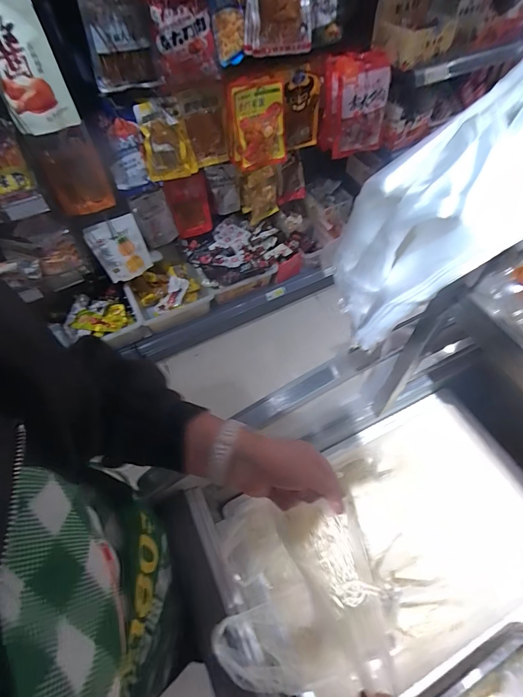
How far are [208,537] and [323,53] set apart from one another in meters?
1.312

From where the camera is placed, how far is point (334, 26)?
1030 millimetres

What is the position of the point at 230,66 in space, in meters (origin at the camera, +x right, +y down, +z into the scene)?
(-0.094, -0.847, 1.073)

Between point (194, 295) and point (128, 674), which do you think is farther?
point (194, 295)

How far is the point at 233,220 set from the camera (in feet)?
5.242

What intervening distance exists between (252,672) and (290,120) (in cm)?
147.0

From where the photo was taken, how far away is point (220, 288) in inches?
57.30

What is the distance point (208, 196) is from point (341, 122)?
57.3 centimetres

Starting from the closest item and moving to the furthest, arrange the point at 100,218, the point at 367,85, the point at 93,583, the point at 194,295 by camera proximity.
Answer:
1. the point at 93,583
2. the point at 367,85
3. the point at 100,218
4. the point at 194,295

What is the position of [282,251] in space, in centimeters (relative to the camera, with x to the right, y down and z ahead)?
(9.2, -41.8, 154.2)

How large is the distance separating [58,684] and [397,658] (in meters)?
0.771

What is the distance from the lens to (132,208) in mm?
1358

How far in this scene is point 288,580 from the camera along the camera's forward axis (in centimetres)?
63.4

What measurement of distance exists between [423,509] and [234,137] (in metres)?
1.218

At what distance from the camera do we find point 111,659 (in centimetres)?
22.9

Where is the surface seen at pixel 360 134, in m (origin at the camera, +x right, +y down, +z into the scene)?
(0.341, -0.739, 1.231)

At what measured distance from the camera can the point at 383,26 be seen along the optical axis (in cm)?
102.8

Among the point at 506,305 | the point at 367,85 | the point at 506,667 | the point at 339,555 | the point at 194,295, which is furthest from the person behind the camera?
the point at 194,295

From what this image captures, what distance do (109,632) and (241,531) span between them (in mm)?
381

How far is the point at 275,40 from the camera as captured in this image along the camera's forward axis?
39.81 inches

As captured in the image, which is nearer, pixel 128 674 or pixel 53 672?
pixel 53 672

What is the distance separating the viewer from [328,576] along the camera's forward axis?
0.460m

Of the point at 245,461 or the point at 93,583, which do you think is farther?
the point at 245,461
